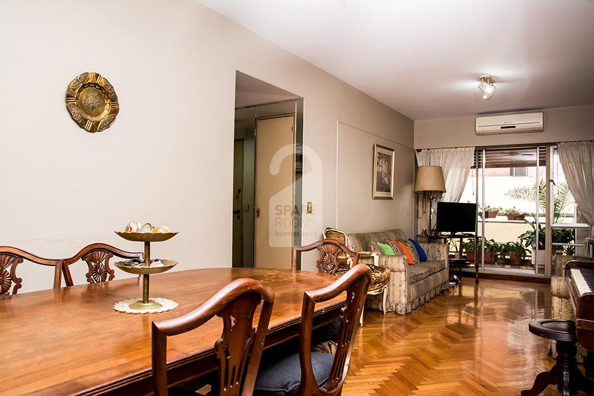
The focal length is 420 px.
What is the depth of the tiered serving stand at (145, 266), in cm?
152.8
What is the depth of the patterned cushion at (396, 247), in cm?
559.0
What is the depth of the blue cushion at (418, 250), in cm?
619.9
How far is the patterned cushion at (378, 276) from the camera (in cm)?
452.7
